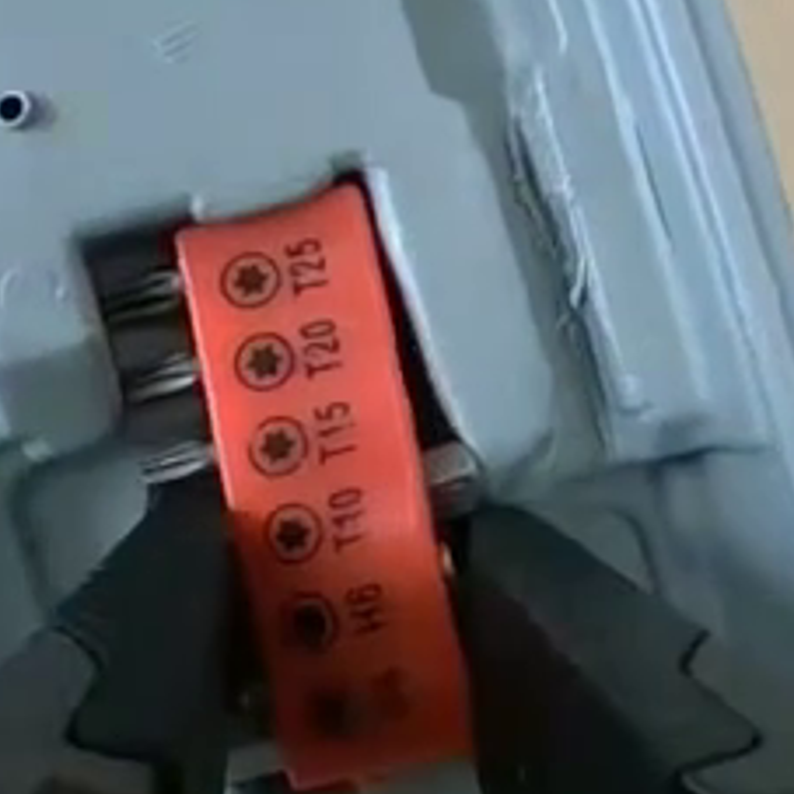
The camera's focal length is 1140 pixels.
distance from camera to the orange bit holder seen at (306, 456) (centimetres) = 9
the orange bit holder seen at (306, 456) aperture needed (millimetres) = 15
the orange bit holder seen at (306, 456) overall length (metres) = 0.04
